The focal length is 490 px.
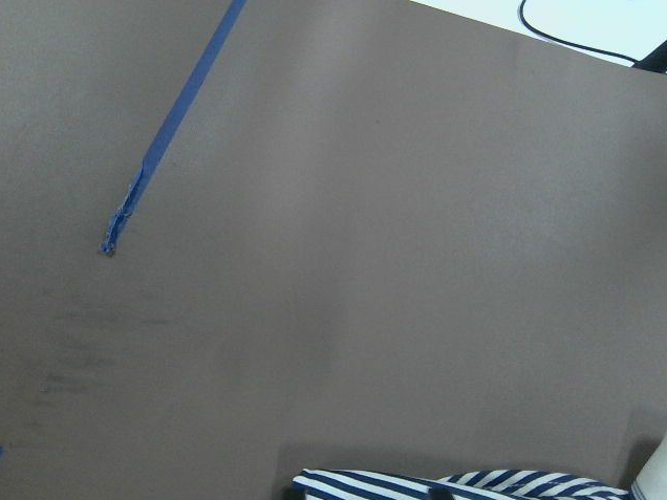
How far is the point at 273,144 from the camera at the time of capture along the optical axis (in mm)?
306

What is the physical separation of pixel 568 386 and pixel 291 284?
0.526 ft

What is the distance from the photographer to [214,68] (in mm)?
326

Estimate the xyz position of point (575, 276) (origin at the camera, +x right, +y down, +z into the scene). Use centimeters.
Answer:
(14.3, 1.6, 29.0)

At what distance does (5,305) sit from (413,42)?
1.004 feet

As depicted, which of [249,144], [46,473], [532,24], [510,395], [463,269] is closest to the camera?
[46,473]

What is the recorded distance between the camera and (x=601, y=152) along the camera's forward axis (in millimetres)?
328

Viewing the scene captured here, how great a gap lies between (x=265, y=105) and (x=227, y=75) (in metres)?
0.035

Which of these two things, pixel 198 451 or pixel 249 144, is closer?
pixel 198 451

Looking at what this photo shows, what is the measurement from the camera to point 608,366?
269 mm

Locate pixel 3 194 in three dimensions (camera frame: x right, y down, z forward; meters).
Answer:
(-0.188, -0.032, 0.277)

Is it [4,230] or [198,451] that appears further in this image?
[4,230]

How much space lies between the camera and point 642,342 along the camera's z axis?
277 millimetres

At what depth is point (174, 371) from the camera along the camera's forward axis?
24.7 cm

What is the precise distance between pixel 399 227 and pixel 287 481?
150 mm

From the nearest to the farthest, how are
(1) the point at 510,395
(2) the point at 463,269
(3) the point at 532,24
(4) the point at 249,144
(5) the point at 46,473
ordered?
(5) the point at 46,473
(1) the point at 510,395
(2) the point at 463,269
(4) the point at 249,144
(3) the point at 532,24

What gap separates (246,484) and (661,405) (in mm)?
223

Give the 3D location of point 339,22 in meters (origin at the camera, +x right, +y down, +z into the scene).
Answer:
(0.004, -0.164, 0.353)

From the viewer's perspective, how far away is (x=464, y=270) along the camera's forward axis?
0.932 feet

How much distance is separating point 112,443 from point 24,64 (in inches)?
9.71

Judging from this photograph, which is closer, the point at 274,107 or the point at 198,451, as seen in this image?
the point at 198,451

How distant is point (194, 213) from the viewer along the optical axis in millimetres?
283

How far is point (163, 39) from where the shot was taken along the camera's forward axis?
33.2cm
